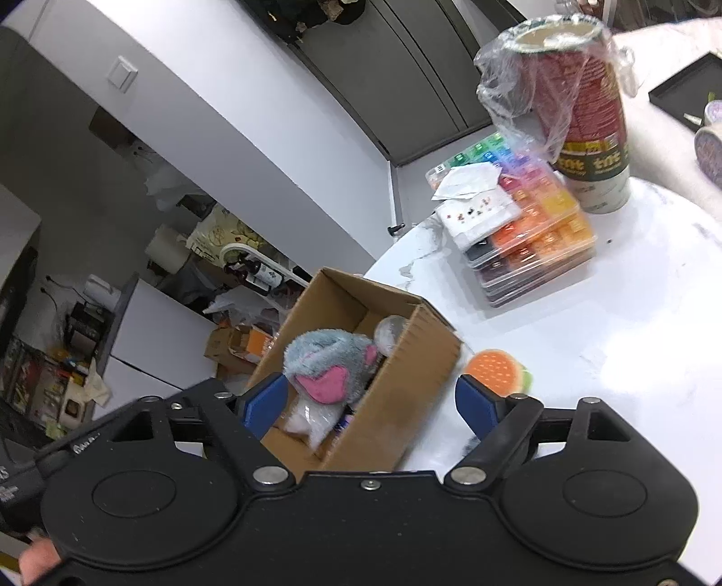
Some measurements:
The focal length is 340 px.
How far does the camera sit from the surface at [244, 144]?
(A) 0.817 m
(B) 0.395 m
(A) 0.817 m
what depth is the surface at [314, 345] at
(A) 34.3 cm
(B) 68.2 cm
(A) 34.3 cm
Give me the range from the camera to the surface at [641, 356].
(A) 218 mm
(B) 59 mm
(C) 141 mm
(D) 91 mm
(A) 218 mm
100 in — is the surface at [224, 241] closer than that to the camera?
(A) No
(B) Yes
(B) Yes
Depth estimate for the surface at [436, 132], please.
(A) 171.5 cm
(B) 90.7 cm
(A) 171.5 cm
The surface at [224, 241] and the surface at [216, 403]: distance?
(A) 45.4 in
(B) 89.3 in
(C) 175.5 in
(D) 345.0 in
(A) 45.4 in
